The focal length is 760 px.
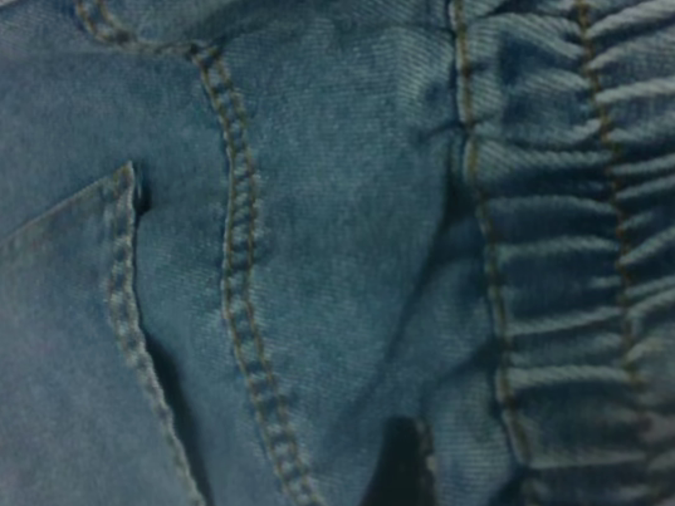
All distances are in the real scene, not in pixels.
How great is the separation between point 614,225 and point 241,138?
8.4 centimetres

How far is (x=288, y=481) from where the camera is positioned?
6.54 inches

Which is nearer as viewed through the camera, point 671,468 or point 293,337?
point 671,468

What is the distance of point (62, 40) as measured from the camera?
182 millimetres

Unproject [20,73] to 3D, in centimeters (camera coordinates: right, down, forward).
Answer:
(-8.3, -4.7, 20.4)

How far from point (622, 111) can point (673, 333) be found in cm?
3.4

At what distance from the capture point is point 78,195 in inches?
8.18

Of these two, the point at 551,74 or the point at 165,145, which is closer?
the point at 551,74

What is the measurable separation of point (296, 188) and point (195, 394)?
5.9cm

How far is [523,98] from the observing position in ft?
0.406

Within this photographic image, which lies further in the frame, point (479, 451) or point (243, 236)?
point (243, 236)

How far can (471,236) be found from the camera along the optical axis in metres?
0.131

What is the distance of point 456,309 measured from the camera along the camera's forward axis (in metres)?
0.134

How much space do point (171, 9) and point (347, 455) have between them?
0.099m

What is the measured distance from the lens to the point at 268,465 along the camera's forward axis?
0.169 meters

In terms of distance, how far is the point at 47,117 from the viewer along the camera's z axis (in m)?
0.209

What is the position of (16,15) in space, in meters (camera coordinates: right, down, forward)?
(-0.075, -0.056, 0.182)

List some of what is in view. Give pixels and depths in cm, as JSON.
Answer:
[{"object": "ruffles", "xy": [616, 273], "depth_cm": 11.7}]
